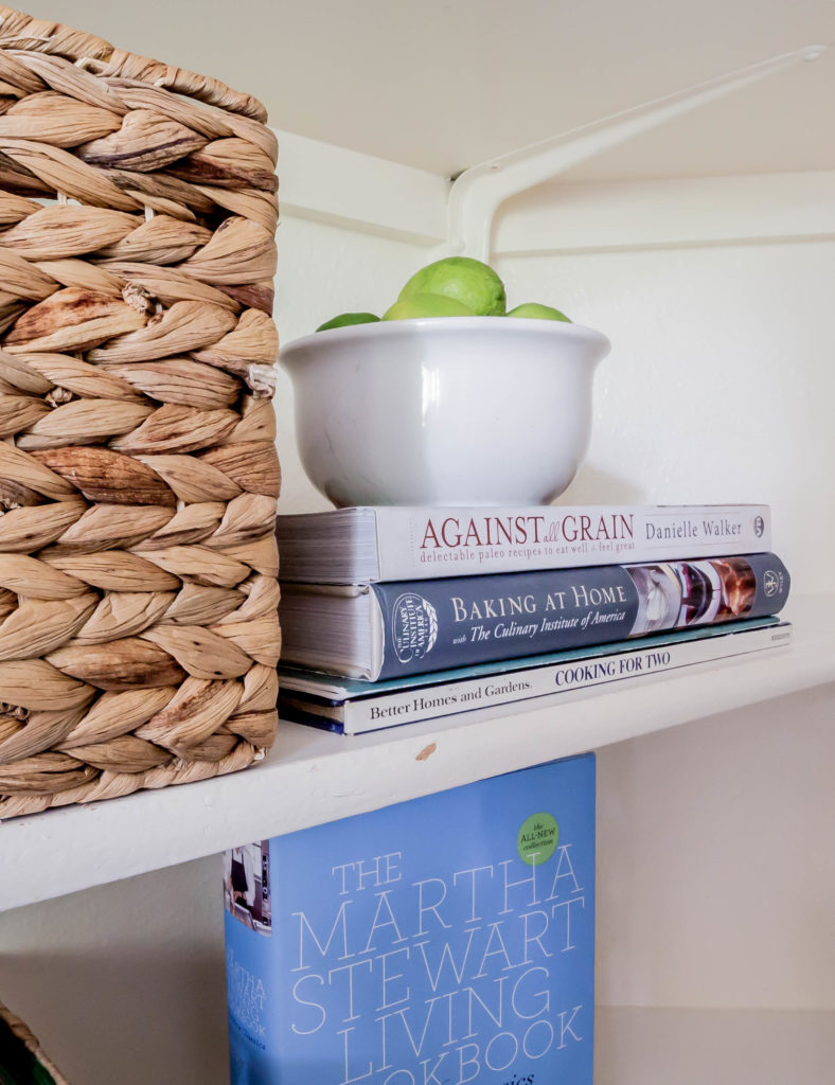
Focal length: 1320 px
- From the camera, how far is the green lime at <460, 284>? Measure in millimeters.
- 758 mm.
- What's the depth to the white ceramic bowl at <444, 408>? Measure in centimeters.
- 72.4 cm.
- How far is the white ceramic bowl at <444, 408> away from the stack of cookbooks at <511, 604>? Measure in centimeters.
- 11.7 cm.
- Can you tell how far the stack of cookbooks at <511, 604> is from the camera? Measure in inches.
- 27.1 in.
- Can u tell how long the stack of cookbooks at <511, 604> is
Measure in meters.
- 0.264 m.
